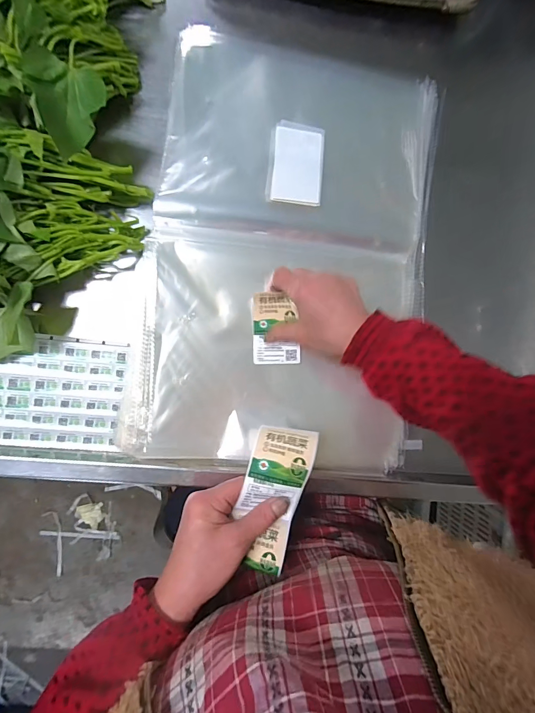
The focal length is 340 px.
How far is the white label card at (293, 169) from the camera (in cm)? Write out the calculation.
Edges: (299, 124), (294, 204)
Physical span ≈ 9.6 cm
Apparent span = √((299 − 294)² + (204 − 124)²) = 80 px
Depth = focal length × physical span ÷ apparent span = 340 × 9.6 ÷ 80 = 40.8 cm
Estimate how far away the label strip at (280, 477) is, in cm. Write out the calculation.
Edges: (295, 429), (252, 568)
Physical span ≈ 13.8 cm
Apparent span = √((295 − 252)² + (568 − 429)²) = 145 px
Depth = focal length × physical span ÷ apparent span = 340 × 13.8 ÷ 145 = 32.4 cm
